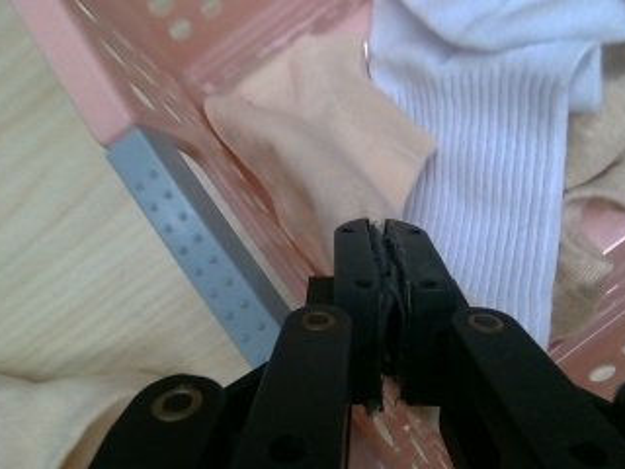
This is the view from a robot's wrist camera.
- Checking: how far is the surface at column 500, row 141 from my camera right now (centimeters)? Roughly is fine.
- 14 centimeters.
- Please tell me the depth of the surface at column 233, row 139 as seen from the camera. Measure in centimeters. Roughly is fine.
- 17 centimeters.
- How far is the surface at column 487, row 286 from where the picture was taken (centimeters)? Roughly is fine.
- 15 centimeters.
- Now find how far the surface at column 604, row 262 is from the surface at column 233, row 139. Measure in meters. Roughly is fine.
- 0.15 meters.
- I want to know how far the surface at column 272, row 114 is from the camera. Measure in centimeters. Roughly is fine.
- 17 centimeters.
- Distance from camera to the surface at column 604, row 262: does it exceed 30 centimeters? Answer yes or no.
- No.
